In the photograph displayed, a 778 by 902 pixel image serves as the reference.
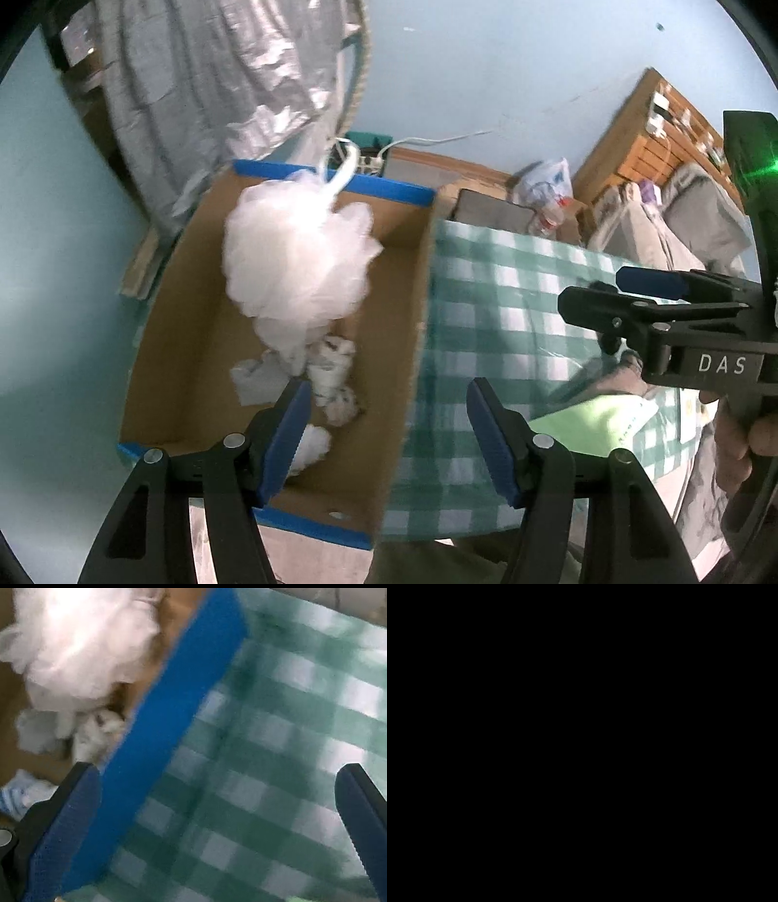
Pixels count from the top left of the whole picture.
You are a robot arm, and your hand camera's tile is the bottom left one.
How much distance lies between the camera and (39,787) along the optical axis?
0.31m

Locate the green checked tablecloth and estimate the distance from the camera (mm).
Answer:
(347, 718), 282 mm

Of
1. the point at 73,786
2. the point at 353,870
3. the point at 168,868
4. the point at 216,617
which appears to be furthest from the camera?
the point at 168,868

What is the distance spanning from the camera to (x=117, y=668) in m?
0.28

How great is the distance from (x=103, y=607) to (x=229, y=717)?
0.15 meters

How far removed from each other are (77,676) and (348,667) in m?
0.23

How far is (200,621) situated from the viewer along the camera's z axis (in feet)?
0.72

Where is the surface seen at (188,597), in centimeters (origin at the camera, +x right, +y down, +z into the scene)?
(-0.6, -13.4, 29.7)

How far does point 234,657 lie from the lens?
318mm

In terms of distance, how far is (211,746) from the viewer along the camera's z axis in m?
0.32

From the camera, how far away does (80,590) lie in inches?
9.48

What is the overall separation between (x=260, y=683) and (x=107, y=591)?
15.6 cm

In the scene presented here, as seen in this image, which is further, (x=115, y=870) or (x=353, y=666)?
(x=115, y=870)

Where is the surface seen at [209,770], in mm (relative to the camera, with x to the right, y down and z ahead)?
(14, 23, 313)

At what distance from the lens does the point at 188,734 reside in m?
0.32

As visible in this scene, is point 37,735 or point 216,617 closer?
point 216,617

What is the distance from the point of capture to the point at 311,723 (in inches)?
11.45

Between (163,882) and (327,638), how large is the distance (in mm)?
274
